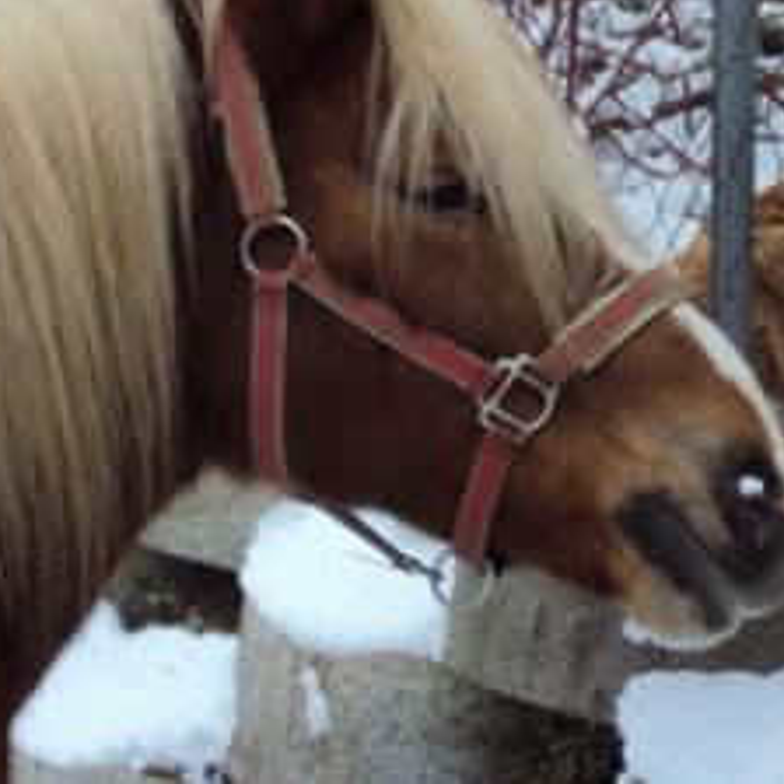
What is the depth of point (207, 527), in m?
5.750
